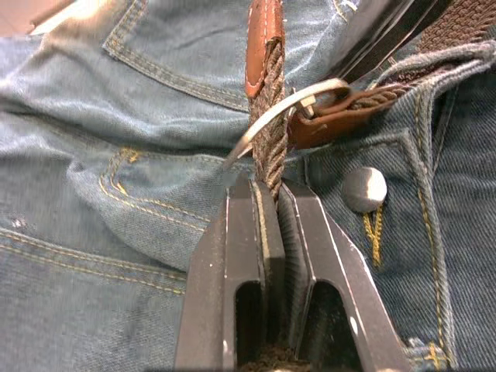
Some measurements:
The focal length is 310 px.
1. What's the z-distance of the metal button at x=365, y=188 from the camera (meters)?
0.092
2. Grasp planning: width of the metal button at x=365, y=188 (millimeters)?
14
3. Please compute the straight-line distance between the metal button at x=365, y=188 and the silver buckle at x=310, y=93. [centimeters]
3.3
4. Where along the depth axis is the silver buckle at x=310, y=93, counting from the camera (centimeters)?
8.8
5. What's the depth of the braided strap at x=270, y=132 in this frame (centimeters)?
8.6
